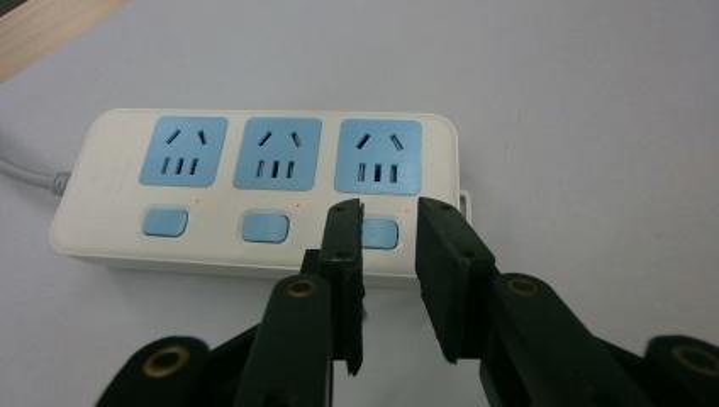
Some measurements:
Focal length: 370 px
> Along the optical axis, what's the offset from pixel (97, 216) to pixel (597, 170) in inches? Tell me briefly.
Looks like 0.9 inches.
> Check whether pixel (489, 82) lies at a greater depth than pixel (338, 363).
yes
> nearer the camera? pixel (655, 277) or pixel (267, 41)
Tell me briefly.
Pixel (655, 277) is nearer.
